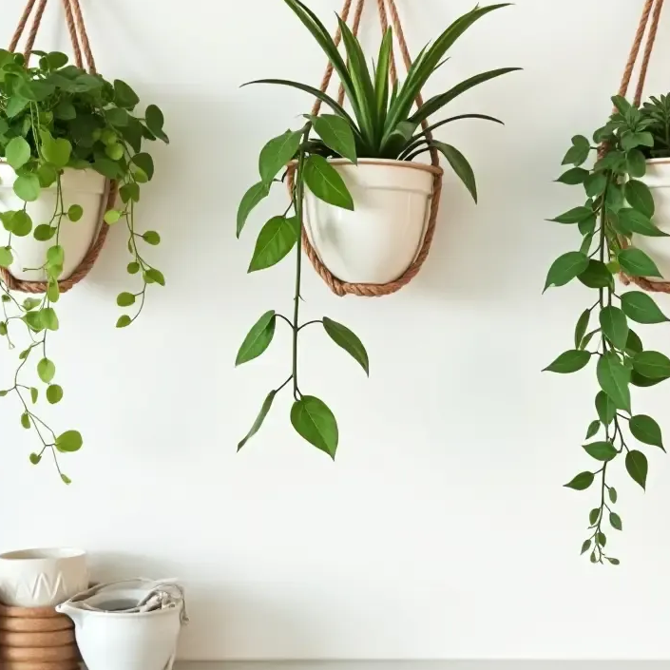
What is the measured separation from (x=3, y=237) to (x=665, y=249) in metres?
0.78

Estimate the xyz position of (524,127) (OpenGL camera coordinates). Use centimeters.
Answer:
(25, 28, -127)

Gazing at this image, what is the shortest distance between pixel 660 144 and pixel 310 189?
0.44 m

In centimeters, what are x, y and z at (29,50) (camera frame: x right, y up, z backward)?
(-40, 37, -124)

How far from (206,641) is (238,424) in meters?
0.28

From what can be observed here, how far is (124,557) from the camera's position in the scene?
127 cm

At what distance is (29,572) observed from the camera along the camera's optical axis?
117 cm

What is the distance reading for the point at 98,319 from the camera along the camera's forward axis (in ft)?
4.20

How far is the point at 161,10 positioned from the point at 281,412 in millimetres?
560

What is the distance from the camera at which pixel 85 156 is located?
44.7 inches

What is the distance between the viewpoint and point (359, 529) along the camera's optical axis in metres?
1.27

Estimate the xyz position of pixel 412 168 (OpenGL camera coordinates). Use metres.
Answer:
(0.09, 0.19, -1.09)

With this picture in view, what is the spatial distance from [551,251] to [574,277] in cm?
14

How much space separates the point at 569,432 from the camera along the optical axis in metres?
1.27

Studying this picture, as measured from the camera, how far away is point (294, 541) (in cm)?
127

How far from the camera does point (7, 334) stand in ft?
3.98

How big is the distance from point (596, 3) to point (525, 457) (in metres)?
0.62

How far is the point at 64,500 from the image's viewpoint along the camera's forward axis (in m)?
1.28
